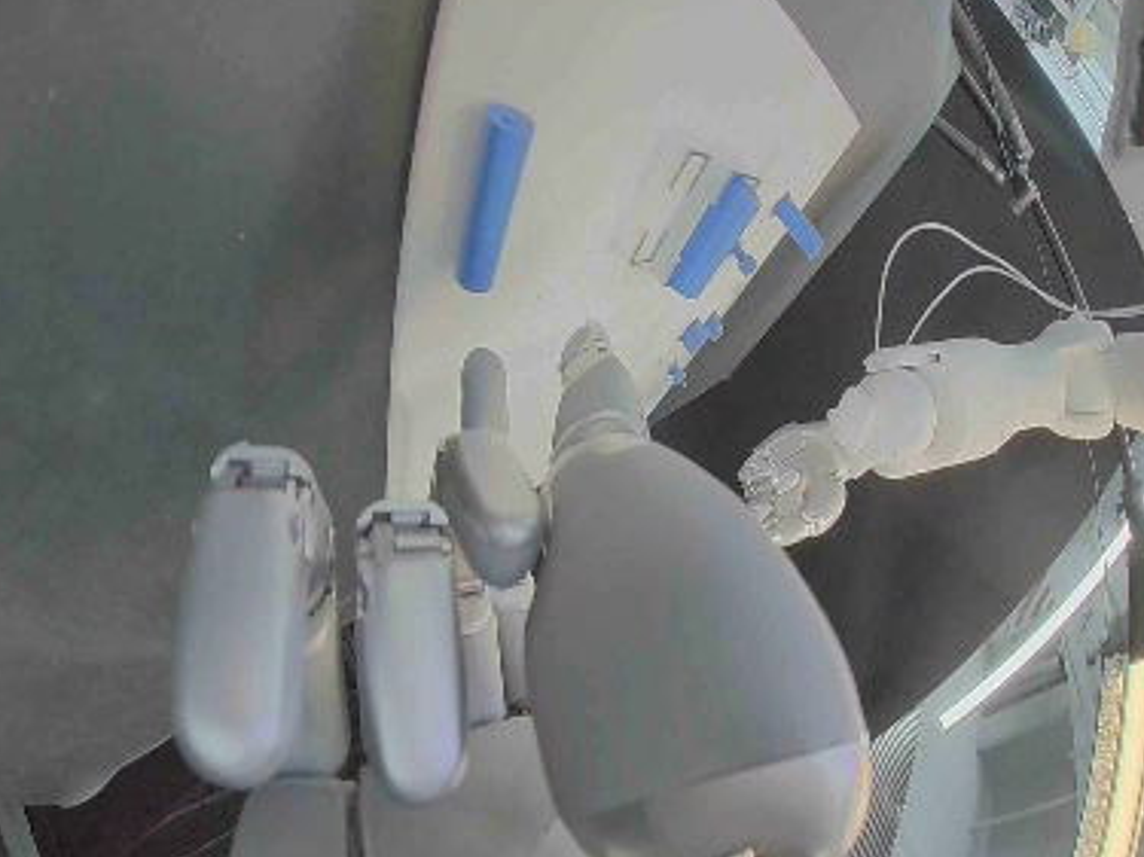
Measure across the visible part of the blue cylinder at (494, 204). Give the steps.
Real size ≈ 4.8 cm
Edges: (478, 292), (512, 112)
Apparent size = √((512 - 478)² + (292 - 112)²) = 183 px
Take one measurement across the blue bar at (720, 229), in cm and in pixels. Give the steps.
Real size ≈ 6.1 cm
Edges: (678, 293), (749, 187)
Apparent size = √((749 - 678)² + (293 - 187)²) = 128 px
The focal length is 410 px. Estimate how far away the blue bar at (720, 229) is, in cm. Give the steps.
Depth = focal length × real size / apparent size = 410 × 6.1 / 128 = 19.5 cm
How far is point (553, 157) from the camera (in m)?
0.128
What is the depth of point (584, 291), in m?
0.208
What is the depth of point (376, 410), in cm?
17.1
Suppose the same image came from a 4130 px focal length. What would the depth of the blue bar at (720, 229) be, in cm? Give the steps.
Depth = focal length × real size / apparent size = 4130 × 6.1 / 128 = 196.8 cm
